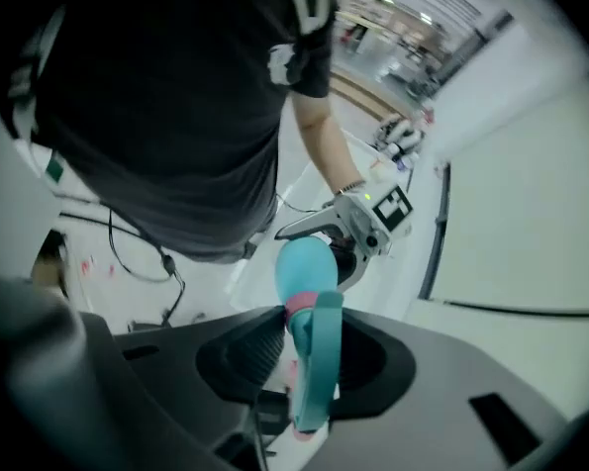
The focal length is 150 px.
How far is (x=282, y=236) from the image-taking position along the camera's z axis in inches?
7.70

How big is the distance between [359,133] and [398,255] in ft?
5.533

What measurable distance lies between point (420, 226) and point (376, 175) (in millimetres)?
943

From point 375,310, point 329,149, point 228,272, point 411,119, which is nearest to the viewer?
point 329,149

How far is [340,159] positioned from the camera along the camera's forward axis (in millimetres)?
293

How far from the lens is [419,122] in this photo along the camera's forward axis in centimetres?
150.3

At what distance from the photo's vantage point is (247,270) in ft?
1.875

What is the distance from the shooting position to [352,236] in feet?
0.692

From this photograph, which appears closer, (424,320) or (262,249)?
(262,249)

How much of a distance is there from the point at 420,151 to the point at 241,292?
8.650ft

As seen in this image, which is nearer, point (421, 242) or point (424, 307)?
point (424, 307)

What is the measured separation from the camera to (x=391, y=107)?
1684mm

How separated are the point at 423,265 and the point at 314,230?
4.915 feet

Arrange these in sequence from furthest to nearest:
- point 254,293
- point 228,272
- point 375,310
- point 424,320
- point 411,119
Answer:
point 411,119, point 228,272, point 375,310, point 424,320, point 254,293

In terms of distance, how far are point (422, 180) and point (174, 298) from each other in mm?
2923

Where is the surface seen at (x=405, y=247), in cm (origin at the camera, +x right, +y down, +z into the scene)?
(100.0, 11.6, 115.0)

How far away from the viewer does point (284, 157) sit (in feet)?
5.045

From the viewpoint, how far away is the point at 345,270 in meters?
0.228

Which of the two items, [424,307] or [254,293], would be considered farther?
[424,307]

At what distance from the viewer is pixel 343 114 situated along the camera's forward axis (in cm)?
174.0

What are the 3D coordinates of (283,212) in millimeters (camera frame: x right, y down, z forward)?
(-46, -98, 624)

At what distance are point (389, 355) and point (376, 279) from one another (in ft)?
2.098

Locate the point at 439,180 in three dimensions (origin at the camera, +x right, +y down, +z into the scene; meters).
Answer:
(1.750, -0.673, 1.293)
